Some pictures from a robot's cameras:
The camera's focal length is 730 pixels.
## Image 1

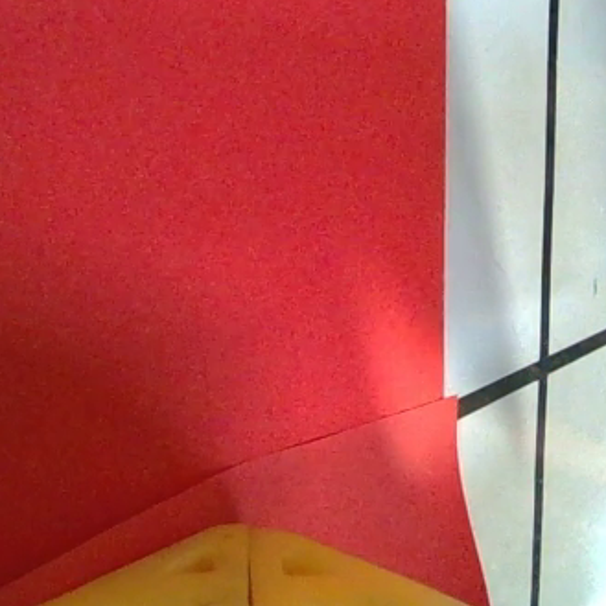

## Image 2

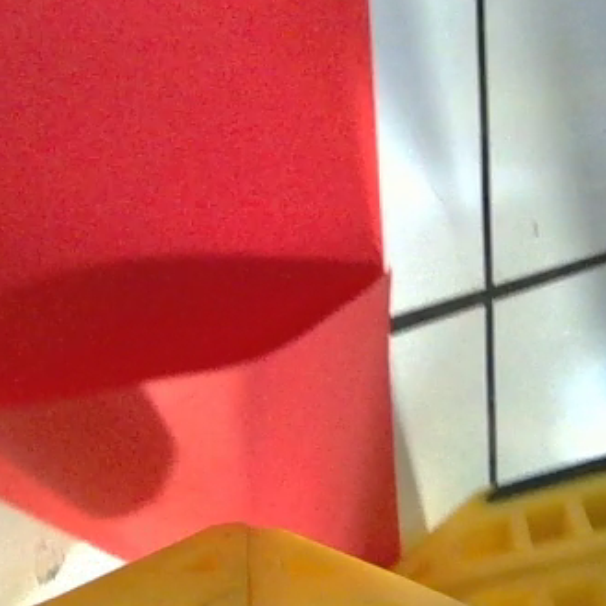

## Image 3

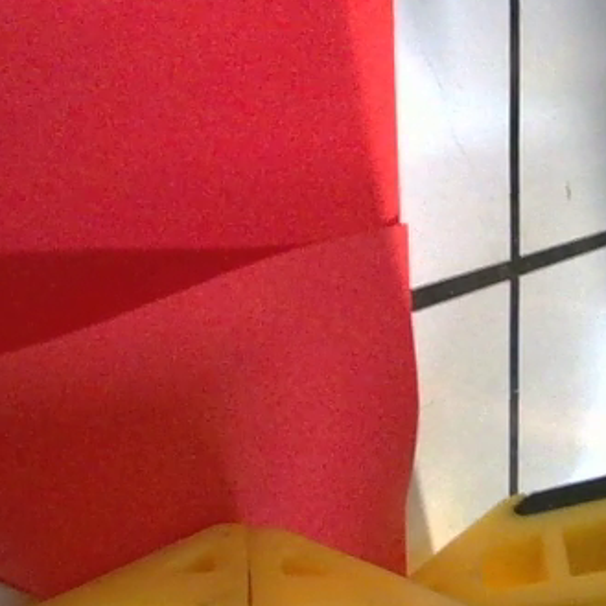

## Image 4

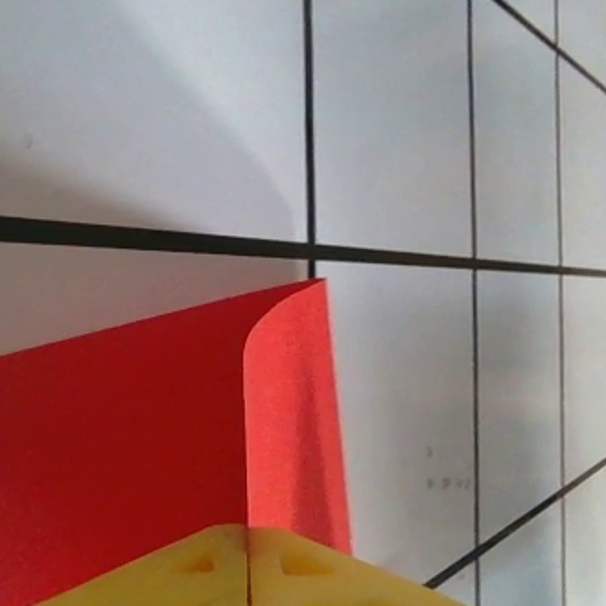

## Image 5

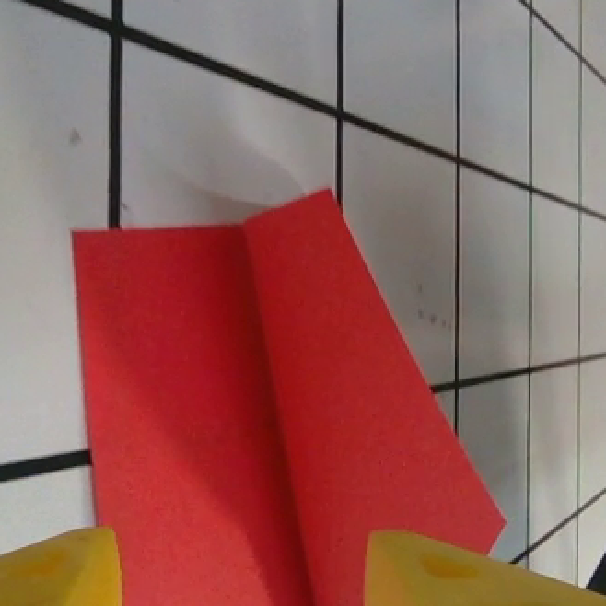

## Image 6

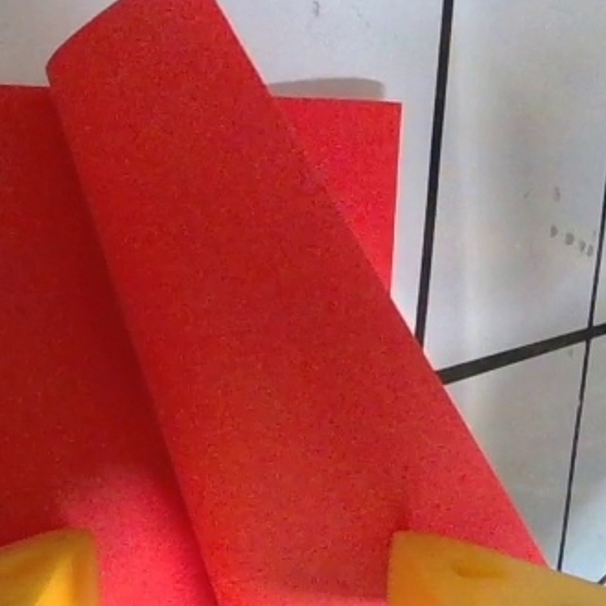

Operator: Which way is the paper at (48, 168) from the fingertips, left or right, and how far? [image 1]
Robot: Just about 19 mm to the left.
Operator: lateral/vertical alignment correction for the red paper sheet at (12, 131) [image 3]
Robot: Shift it 22 mm to the left and 56 mm up.
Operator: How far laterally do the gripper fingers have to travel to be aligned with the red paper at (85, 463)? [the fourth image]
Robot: 22 mm to the left, more or less.
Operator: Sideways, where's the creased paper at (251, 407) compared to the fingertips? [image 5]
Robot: Should be 4 mm to the right.
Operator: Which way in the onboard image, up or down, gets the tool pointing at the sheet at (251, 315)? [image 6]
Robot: That's a move up.
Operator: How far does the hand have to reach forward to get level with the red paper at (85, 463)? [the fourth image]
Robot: The red paper at (85, 463): 14 mm.
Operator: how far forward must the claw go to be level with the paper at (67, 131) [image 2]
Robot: The paper at (67, 131) is 25 mm ahead.
